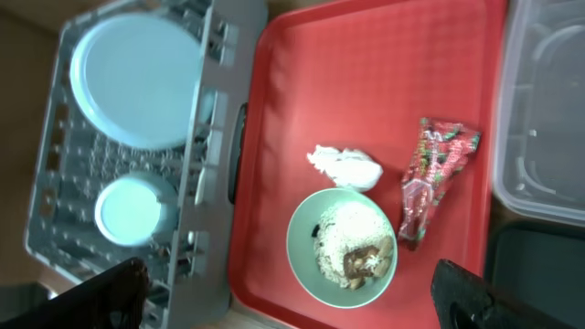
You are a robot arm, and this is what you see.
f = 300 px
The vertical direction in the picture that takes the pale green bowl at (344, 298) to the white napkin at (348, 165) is up.
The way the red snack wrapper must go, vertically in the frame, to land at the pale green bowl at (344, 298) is down.
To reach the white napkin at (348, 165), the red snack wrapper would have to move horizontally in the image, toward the left.
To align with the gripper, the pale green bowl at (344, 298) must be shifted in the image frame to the left.
